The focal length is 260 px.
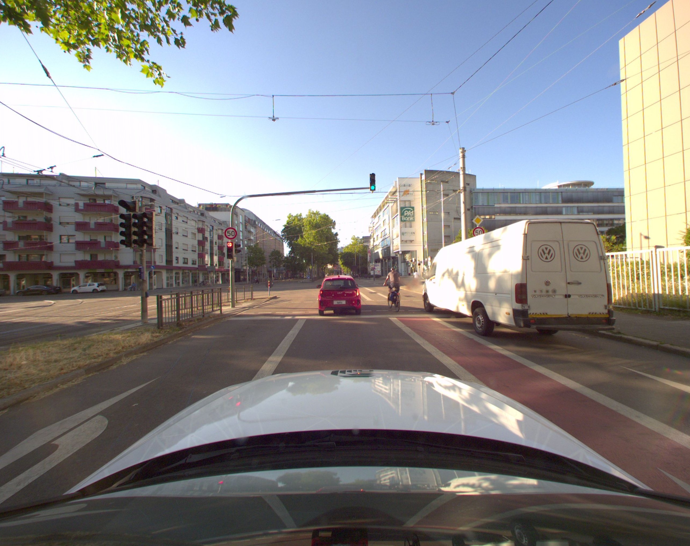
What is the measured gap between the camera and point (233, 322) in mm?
8643

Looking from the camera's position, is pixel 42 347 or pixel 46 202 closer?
pixel 42 347

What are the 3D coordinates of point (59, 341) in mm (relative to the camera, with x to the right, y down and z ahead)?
(-6798, 1620, 6353)

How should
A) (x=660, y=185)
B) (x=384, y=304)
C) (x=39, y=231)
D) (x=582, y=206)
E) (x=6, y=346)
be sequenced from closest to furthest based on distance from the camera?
(x=6, y=346) → (x=384, y=304) → (x=660, y=185) → (x=39, y=231) → (x=582, y=206)

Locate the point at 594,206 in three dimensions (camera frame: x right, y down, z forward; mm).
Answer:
(62908, -16623, 64486)

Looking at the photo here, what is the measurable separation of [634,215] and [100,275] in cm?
6880

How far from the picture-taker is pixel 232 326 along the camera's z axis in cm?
795

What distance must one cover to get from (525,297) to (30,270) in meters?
57.8

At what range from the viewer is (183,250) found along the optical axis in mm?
52135

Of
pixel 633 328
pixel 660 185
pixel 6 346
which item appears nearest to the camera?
pixel 633 328

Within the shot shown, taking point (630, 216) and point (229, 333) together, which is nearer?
point (229, 333)

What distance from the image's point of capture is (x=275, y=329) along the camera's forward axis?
290 inches

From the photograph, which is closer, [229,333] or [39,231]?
[229,333]

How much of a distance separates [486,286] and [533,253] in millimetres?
1361

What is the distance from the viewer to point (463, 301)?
289 inches

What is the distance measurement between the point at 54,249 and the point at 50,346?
1967 inches

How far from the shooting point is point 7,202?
3671 cm

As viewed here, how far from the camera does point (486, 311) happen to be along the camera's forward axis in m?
6.26

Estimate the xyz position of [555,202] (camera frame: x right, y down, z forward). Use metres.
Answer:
(52.39, -17.24, 63.87)

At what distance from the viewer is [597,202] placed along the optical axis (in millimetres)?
64505

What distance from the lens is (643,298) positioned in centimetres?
824

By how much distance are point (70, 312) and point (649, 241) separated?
135ft

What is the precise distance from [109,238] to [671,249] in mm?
56680
